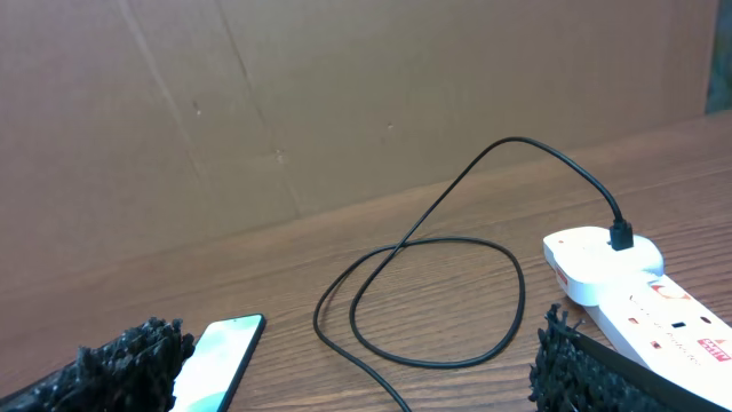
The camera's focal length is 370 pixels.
**Question:** the phone relative to the jaws, all three axes please
**Answer:** Getting the fingertips onto the phone requires moving 151 millimeters to the left, 233 millimeters down and 186 millimeters forward.

**Question:** how far is the hand from the white adapter at the finger tips
**Answer:** The gap between the jaw tips and the white adapter is about 261 millimeters.

**Question:** Need to know: does aligning with the connector require a leftward move of the jaws?
**Answer:** No

